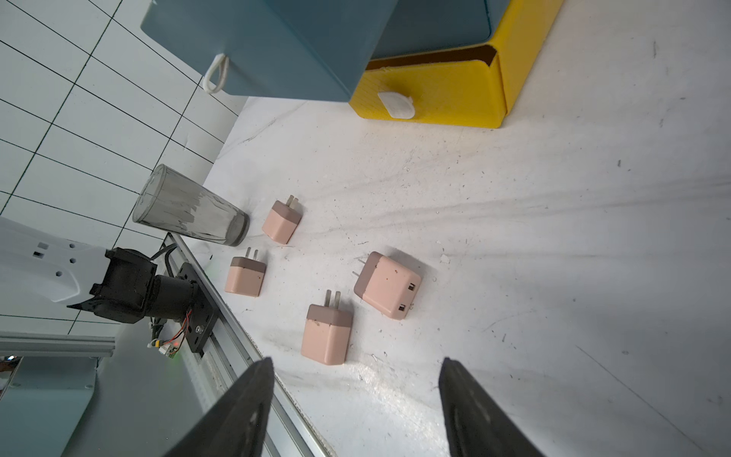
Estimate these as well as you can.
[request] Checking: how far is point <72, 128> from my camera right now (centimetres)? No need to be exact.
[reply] Around 51 centimetres.
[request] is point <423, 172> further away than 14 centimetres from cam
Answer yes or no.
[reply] Yes
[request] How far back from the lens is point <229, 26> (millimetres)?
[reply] Maybe 111 millimetres.
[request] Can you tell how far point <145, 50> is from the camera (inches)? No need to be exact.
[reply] About 22 inches from the camera.
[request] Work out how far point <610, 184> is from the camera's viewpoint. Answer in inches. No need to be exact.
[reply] The camera is 7 inches from point <610, 184>.
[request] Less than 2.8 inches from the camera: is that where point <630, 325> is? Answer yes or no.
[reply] No
